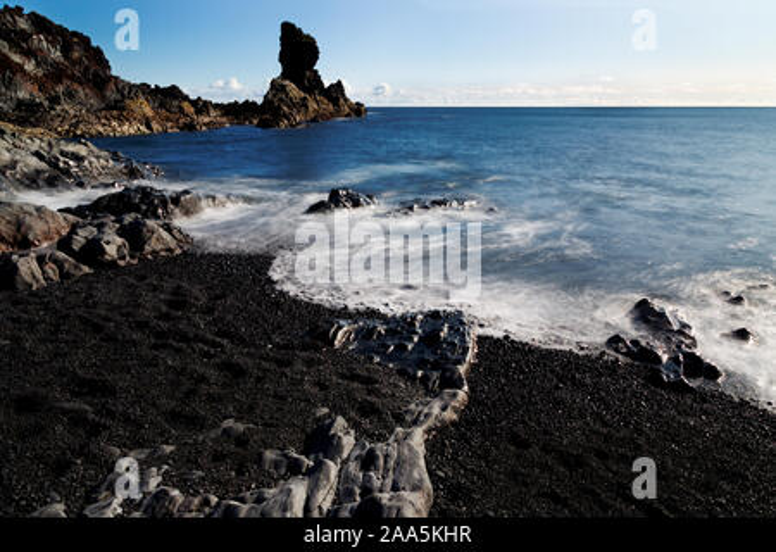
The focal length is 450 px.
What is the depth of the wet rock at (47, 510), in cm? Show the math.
Endpoints: (31, 514), (67, 514)
True span ≈ 37.5 cm
Apparent span = 67 - 31 = 36 px
Depth = focal length · true span / apparent span = 450 · 37.5 / 36 = 468.8 cm
